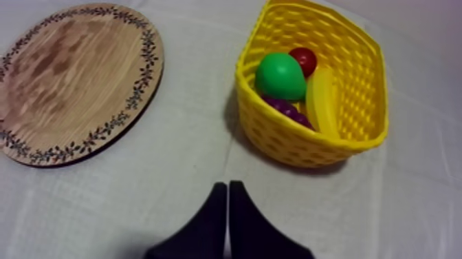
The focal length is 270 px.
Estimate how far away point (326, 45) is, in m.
0.38
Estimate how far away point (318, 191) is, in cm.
32.0
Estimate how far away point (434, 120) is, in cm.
43.0
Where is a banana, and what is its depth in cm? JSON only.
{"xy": [322, 100], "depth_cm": 35.0}
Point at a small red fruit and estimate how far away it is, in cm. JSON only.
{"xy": [303, 60], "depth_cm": 36.7}
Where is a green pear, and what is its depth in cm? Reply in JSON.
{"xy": [279, 76], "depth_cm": 32.6}
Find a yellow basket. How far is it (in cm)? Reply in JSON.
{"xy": [289, 141], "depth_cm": 26.2}
